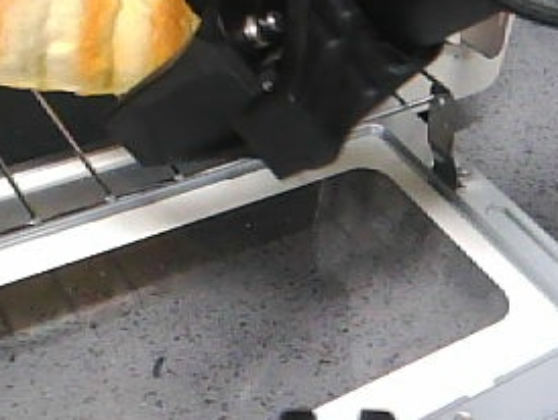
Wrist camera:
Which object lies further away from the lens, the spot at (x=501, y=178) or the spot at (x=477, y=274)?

the spot at (x=501, y=178)

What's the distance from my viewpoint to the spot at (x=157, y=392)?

approx. 34.6 cm

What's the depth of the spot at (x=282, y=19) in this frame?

approx. 25.7 cm

